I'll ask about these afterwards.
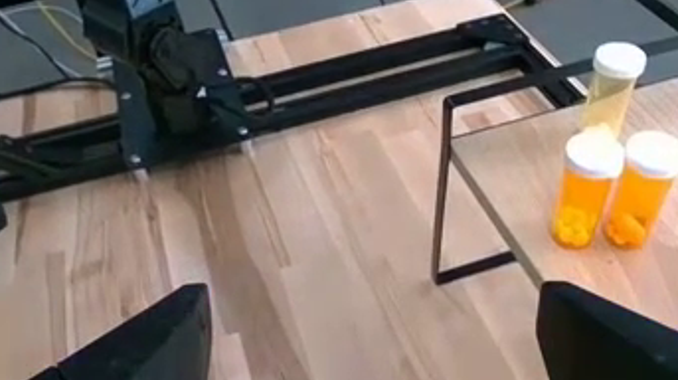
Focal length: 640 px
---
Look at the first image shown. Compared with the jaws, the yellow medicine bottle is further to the right in the image.
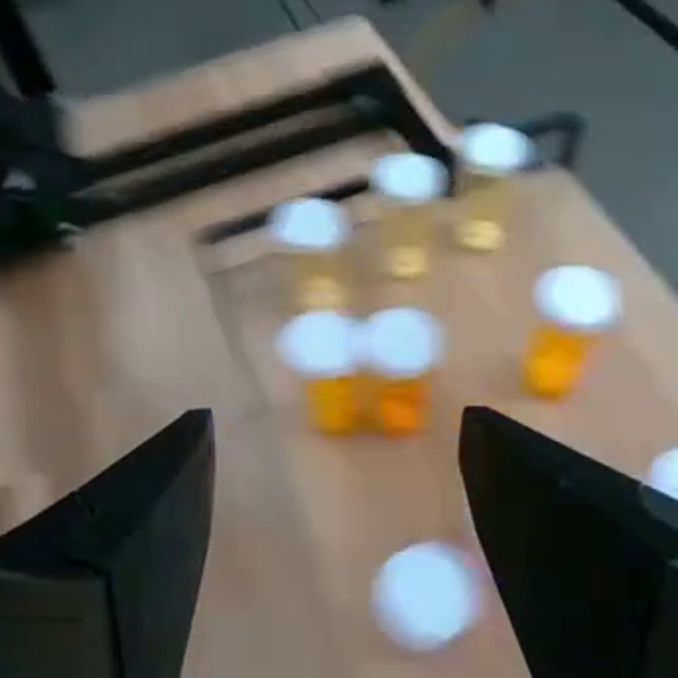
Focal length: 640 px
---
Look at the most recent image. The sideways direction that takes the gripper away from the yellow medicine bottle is left.
